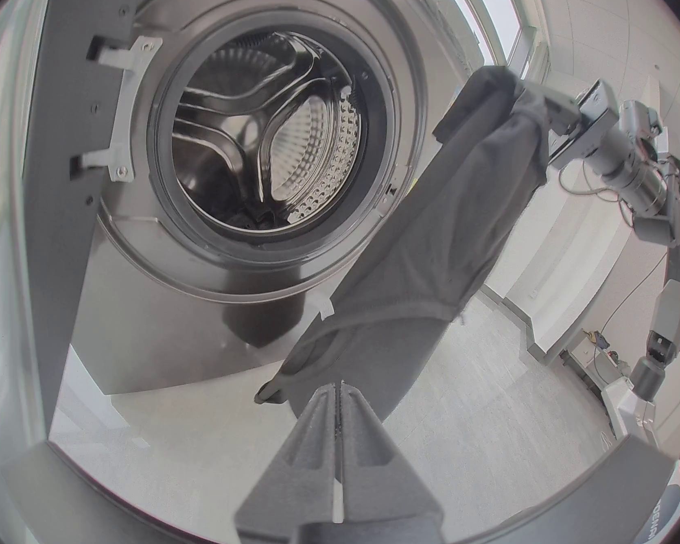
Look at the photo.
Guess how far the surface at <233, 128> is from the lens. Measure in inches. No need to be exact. Approx. 14 in.
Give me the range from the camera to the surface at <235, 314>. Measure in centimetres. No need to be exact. Approx. 31 cm.
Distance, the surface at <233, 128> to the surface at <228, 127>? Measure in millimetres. Approx. 10 mm.
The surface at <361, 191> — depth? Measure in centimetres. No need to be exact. Approx. 34 cm.
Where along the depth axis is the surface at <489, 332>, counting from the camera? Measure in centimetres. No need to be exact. Approx. 127 cm.
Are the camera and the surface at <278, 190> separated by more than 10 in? Yes.
